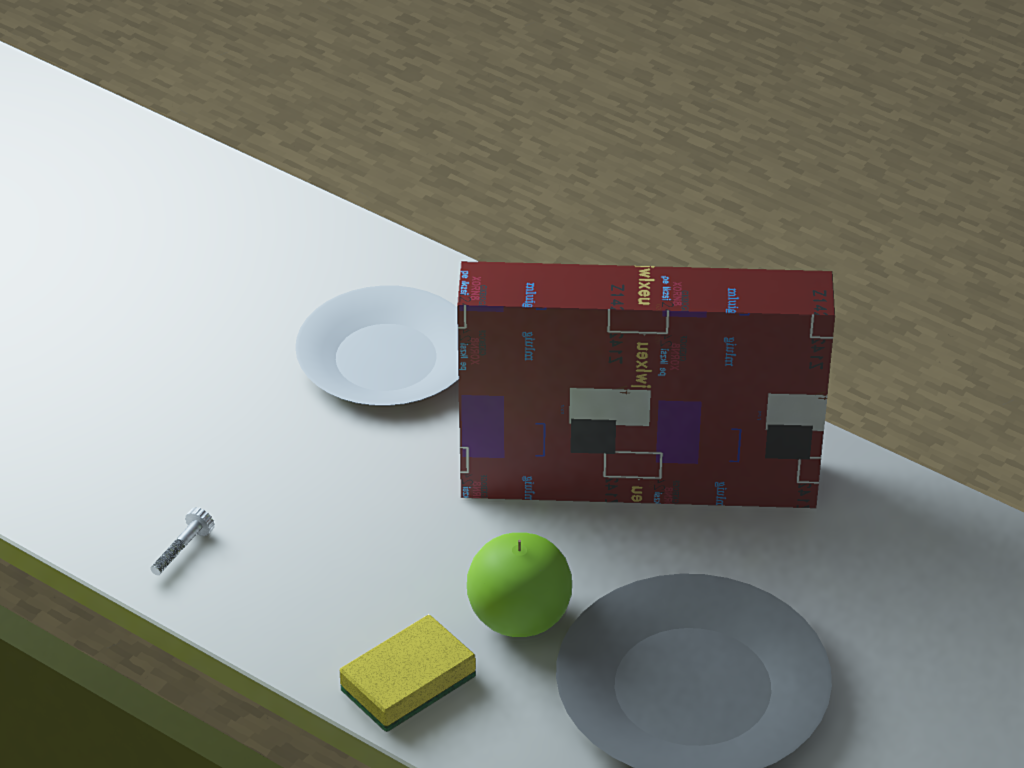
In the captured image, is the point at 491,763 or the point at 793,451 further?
the point at 793,451

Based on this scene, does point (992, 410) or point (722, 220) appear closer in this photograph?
point (992, 410)

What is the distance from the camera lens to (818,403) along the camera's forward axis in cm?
225.1

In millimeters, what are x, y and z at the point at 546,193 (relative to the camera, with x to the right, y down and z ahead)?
(47, -259, 3893)

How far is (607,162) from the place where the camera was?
394.4 cm

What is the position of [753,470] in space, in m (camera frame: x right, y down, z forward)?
(0.194, 0.069, 2.303)

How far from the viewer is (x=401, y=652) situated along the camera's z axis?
2181 mm

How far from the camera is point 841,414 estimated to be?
3567 millimetres

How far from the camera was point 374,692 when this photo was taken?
2.15 meters

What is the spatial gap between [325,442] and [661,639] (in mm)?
353

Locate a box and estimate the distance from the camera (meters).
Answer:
[643,383], 2.245 meters

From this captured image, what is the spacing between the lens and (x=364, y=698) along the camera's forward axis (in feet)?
7.07

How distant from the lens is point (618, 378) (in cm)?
224.2

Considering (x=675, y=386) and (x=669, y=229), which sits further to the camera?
(x=669, y=229)

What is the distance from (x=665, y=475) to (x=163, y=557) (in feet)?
1.33

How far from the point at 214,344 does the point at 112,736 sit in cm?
83.9

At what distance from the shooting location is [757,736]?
7.021ft

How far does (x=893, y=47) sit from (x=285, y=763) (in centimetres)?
155.9
